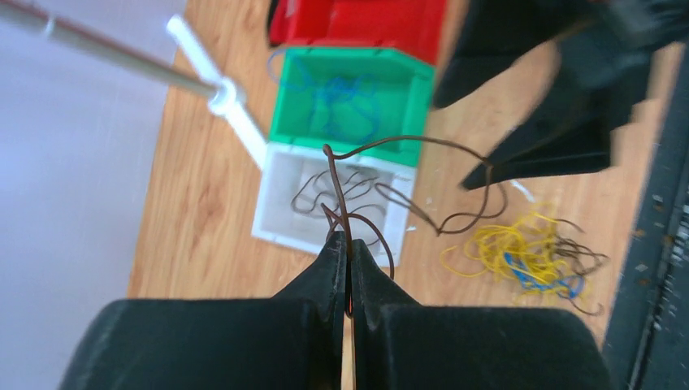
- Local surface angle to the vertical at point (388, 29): 89 degrees
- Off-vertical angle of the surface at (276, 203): 1 degree
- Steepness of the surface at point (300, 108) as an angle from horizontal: 88 degrees
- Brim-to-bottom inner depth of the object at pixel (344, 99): 8 centimetres
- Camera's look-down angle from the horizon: 68 degrees
